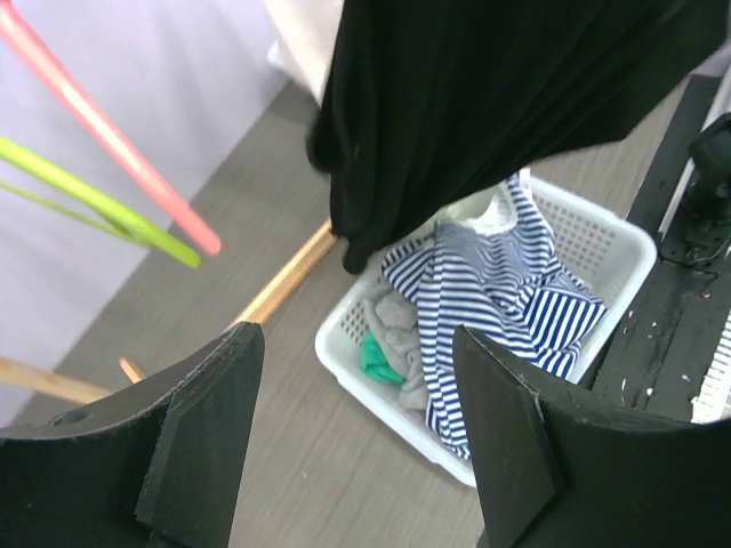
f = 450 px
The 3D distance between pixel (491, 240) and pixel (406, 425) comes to 9.1 in.
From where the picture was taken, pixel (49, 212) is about 25.7 in away.
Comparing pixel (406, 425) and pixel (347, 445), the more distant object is pixel (347, 445).
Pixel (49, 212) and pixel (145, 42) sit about 11.5 in from each other.
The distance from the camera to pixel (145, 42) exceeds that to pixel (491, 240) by 5.8 in.
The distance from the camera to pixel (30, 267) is 25.9 in.
